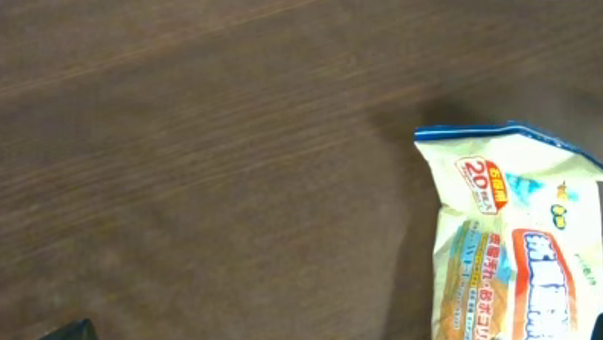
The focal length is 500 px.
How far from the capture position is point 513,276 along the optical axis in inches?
11.26

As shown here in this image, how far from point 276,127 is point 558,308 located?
0.216 meters

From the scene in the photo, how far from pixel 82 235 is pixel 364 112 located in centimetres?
21.2

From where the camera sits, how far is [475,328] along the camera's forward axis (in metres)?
0.291

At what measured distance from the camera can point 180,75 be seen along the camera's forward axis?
1.180 feet

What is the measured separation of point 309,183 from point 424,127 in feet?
0.300

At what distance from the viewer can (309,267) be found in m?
0.343

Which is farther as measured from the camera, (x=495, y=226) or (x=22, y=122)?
(x=22, y=122)

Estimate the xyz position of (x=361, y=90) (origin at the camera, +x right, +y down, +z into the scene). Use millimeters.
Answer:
(44, -57, 355)

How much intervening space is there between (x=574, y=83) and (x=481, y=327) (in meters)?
0.196

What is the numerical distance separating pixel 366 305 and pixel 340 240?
1.90 inches

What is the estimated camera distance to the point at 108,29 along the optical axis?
1.196 feet

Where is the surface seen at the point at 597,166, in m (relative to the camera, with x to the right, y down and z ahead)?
(0.193, -0.002, 0.303)

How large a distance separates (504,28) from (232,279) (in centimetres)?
26.9

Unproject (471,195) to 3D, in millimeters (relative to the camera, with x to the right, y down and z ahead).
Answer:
(113, 17, 318)

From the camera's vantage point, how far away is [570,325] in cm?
27.9

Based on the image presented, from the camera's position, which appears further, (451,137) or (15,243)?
(15,243)

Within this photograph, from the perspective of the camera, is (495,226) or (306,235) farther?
(306,235)

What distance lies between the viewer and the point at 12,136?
1.179 ft

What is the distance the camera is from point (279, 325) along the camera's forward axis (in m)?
0.340

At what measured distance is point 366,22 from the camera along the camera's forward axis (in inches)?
14.16
